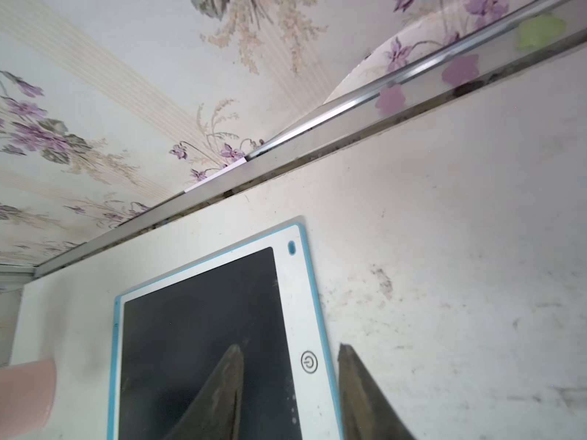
How far off is pixel (203, 396) from whoever took this picture in inches? Leave out the unit.
3
How far apart, point to point, are pixel (234, 281) and pixel (376, 179) in inches? Leave out the unit.
6
From the camera's point of view, which is nearer: pixel (398, 410) or pixel (234, 281)?
pixel (398, 410)
What's the front-to-back distance from pixel (568, 39) to pixel (126, 413), relative to the camera in inches? Leave out the unit.
5
what is distance of pixel (376, 179) to the camera
In inches, please. Leave out the unit.
7
At what distance from the camera does pixel (547, 345) appear in inches? Leave out the unit.
5
Estimate how far pixel (568, 39) lies from pixel (398, 410) in the physical scene. In inches, please. Leave out the unit.
8
Please estimate how far pixel (203, 396) lies from pixel (547, 345). In inches, please. Leave out the unit.
6
